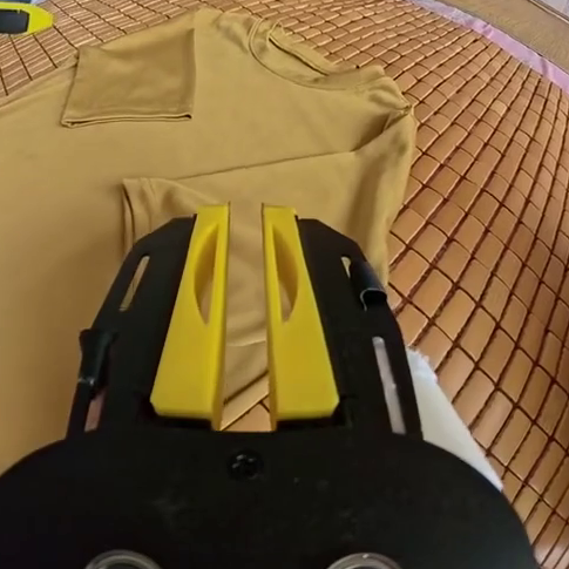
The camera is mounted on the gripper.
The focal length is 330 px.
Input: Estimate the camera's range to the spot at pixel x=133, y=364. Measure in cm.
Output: 6.7
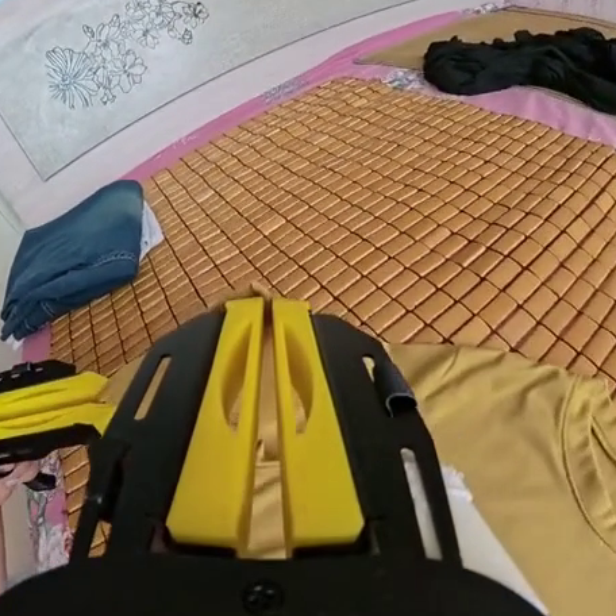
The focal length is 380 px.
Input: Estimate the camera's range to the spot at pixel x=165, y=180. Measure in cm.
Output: 77.6
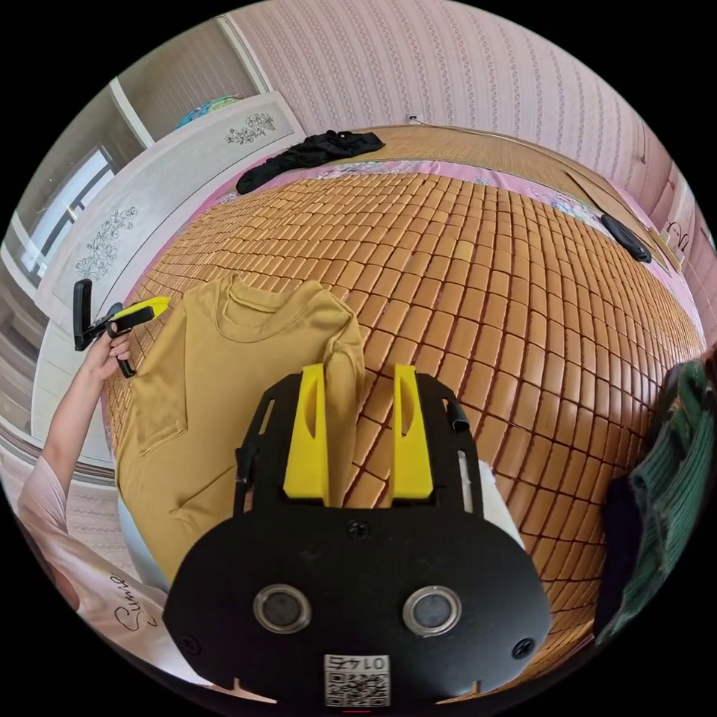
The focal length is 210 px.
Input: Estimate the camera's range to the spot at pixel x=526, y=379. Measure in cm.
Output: 15.6
